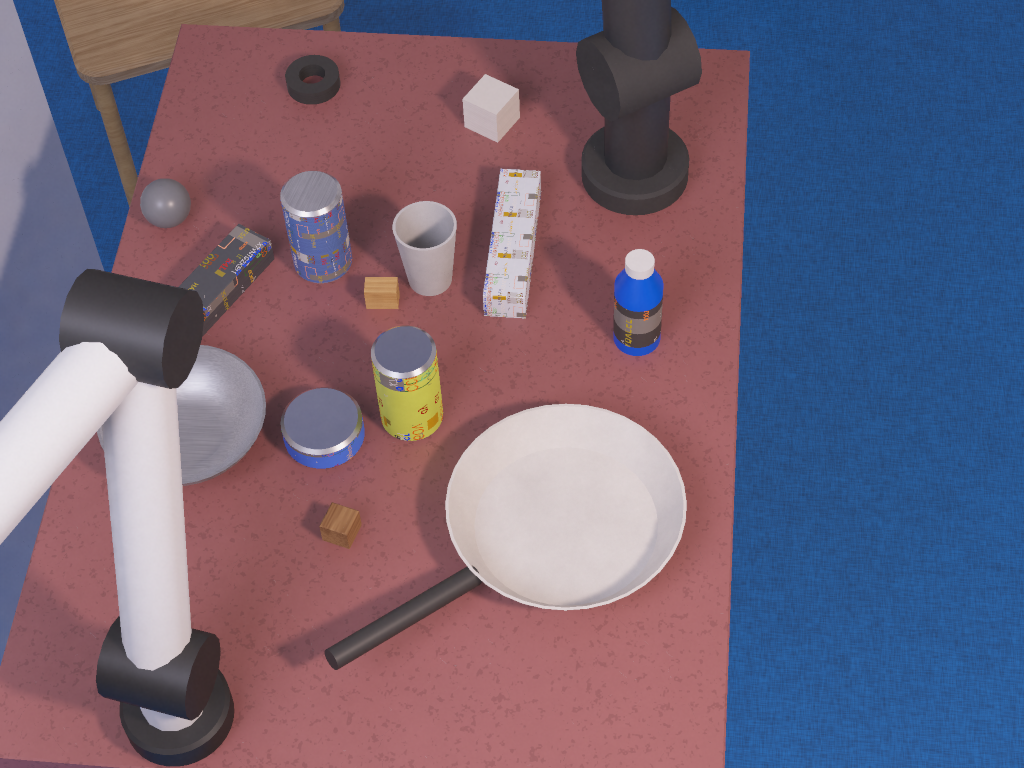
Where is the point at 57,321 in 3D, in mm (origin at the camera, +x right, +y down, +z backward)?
(-631, -87, -2582)

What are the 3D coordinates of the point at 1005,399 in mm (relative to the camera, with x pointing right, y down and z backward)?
(809, 25, -3050)

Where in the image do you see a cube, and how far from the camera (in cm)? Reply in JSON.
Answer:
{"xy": [491, 108], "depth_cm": 215.9}

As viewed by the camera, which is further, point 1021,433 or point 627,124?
point 1021,433

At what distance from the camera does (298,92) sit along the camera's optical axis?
2.224 metres

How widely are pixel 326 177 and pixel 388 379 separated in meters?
0.272

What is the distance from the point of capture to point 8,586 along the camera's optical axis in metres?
2.452

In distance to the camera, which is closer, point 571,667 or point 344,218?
point 571,667

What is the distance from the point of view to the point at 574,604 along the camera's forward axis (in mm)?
1832

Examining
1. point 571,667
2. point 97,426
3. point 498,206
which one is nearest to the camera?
point 97,426

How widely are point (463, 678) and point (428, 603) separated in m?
0.082

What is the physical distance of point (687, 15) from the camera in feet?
11.761

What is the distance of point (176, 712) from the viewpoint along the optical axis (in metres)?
1.661

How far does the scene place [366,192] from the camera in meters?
2.153

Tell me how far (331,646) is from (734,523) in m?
1.300

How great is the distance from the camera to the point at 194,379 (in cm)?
198.7

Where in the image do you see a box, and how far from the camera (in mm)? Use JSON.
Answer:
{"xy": [512, 244], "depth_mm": 2053}

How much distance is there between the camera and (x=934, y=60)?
3.495m

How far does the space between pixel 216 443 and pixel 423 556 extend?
0.261m
